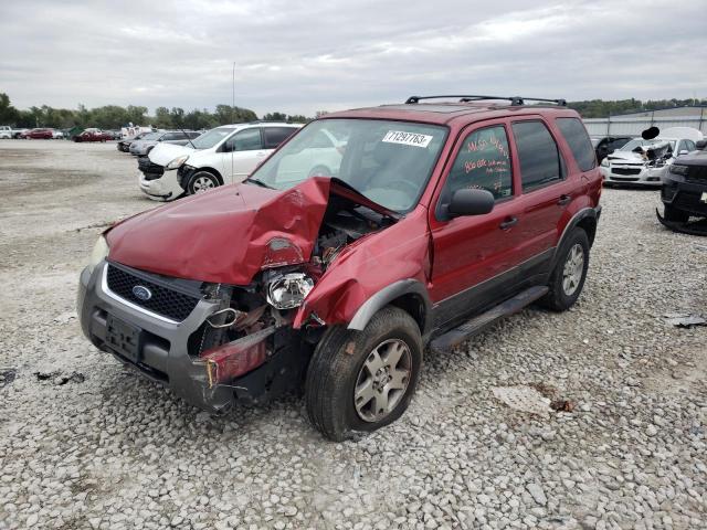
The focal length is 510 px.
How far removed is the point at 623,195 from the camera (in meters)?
13.7

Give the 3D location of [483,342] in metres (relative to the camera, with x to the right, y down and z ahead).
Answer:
(1.12, 0.67, 4.38)

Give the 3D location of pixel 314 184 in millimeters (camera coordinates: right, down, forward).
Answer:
(-224, -457, 2902)

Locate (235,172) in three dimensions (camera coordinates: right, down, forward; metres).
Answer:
(-2.45, -1.92, 10.60)

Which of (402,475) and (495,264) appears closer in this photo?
(402,475)

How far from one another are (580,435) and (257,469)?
1973mm

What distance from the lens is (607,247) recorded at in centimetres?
776

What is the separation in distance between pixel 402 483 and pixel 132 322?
1.70m

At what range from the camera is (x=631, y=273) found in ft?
21.1

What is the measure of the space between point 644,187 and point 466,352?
13719mm

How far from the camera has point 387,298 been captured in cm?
280

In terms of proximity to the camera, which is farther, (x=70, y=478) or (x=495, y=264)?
(x=495, y=264)

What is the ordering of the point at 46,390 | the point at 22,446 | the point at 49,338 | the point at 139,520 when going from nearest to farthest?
1. the point at 139,520
2. the point at 22,446
3. the point at 46,390
4. the point at 49,338

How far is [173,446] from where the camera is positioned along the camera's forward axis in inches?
116

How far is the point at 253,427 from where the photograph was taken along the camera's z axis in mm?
3131

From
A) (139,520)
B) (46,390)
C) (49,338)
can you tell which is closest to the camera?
(139,520)

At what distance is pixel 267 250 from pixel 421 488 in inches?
58.9

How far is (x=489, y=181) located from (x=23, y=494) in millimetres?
3393

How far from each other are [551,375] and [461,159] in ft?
5.92

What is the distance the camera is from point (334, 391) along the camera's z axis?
8.91 ft

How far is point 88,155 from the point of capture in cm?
2973

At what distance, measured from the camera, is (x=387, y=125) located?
371 cm

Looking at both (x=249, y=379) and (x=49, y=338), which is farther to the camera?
(x=49, y=338)
